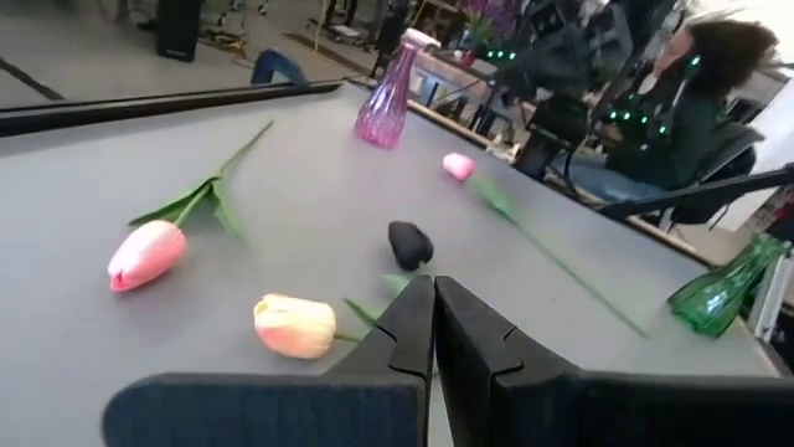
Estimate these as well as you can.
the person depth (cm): 142
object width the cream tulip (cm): 3
